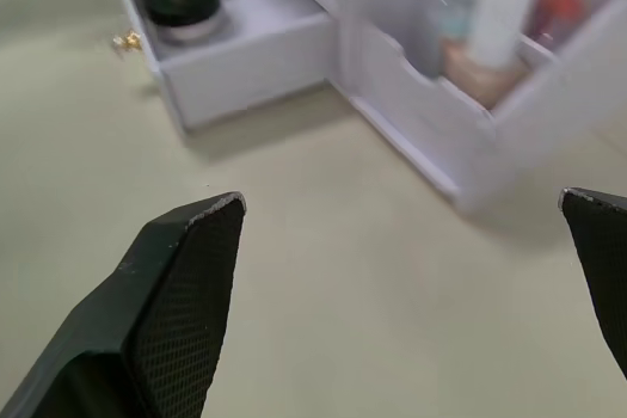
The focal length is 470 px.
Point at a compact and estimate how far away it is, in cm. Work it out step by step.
Pixel: (183, 5)
Edges: (147, 14), (220, 3)
Apparent span = sqrt((220 - 147)**2 + (14 - 3)**2) = 74 px
True span ~ 4.9 cm
Distance from the camera = focal length * true span / apparent span = 470 * 4.9 / 74 = 31.1 cm
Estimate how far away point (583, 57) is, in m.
0.23
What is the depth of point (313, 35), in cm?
28.9
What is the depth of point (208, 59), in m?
0.26
